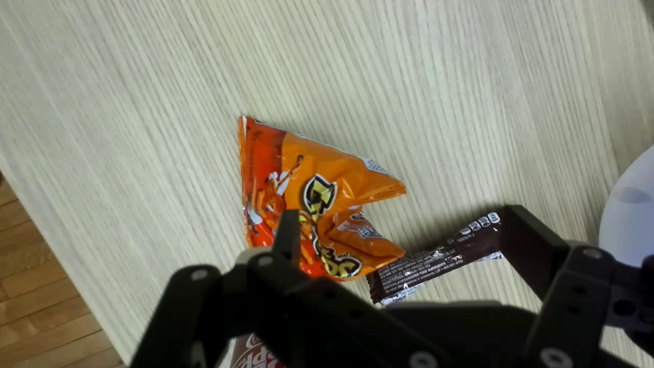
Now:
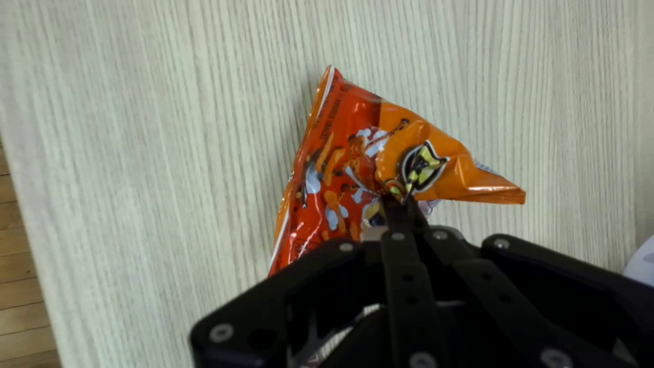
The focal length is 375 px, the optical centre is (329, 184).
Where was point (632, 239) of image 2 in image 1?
[613, 171]
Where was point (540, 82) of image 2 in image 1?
[469, 43]
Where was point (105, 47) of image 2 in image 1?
[75, 131]
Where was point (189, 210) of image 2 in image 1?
[175, 238]
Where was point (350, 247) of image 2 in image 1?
on the gripper
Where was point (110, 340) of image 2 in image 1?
hidden
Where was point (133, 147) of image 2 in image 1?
[120, 201]
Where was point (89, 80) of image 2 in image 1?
[72, 160]
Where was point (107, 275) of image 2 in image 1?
[132, 296]
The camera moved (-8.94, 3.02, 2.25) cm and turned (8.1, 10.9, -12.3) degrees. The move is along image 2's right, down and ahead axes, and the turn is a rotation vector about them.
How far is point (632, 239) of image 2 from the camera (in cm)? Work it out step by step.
In image 1: (613, 171)
Lens distortion: small
With the camera's turn undone = (613, 171) rotated by (-8.1, -10.9, 12.3) degrees = (509, 270)
Shift in x = 509 - 632 = -123 px
Pixels from centre = 509 - 329 = 180 px
Depth = (focal length * move right - pixels from centre * move ahead) / shift = (375 * (-8.94) - 180 * 2.25) / (-123) = (-3352.5 - 405) / (-123) = -3757.5 / (-123) = 30.5 cm
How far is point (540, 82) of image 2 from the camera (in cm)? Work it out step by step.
In image 1: (469, 43)
Lens distortion: small
With the camera's turn undone = (469, 43) rotated by (-8.1, -10.9, 12.3) degrees = (408, 129)
Shift in x = 408 - 540 = -132 px
Pixels from centre = 408 - 329 = 79 px
Depth = (focal length * move right - pixels from centre * move ahead) / shift = (375 * (-8.94) - 79 * 2.25) / (-132) = (-3352.5 - 177.75) / (-132) = -3530.25 / (-132) = 26.7 cm
